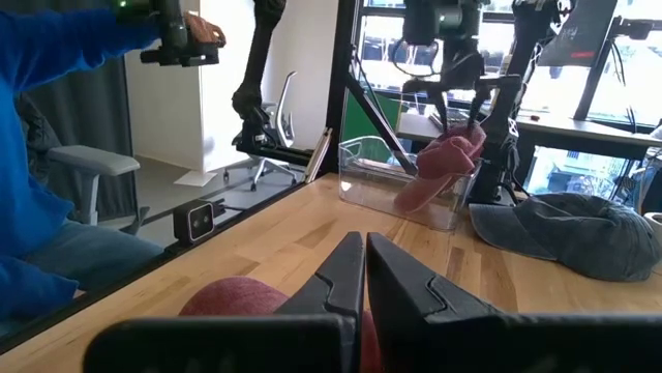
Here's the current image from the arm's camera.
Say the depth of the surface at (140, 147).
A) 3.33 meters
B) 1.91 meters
A
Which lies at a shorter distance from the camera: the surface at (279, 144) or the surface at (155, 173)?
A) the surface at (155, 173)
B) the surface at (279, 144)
B
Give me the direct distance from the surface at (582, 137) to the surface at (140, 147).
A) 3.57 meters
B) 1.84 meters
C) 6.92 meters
A
